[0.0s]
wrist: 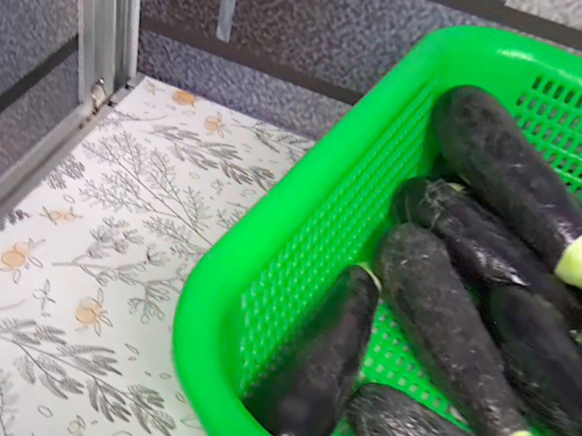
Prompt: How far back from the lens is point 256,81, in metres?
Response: 0.512 m.

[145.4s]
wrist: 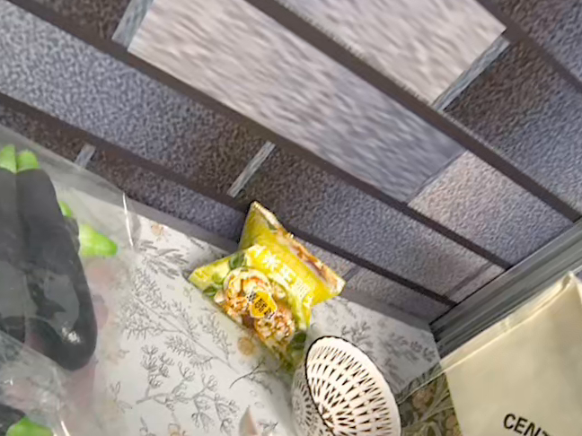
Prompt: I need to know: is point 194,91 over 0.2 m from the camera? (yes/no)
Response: Yes.

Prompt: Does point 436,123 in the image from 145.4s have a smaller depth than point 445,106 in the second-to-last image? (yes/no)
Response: No.

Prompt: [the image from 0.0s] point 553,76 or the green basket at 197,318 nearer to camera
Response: The green basket at 197,318.

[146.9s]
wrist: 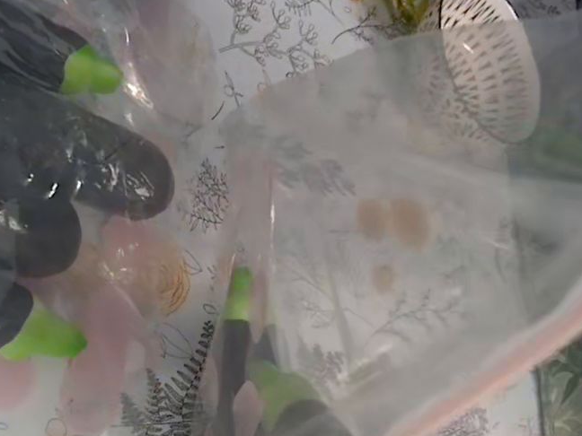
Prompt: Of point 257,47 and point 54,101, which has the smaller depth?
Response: Point 54,101.

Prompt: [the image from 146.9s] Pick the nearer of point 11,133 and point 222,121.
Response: Point 11,133.

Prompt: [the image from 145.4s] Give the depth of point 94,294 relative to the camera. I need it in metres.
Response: 0.474 m.

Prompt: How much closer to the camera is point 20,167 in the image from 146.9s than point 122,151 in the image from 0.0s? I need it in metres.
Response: 0.183 m.

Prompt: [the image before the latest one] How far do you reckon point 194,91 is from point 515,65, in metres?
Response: 0.291 m.

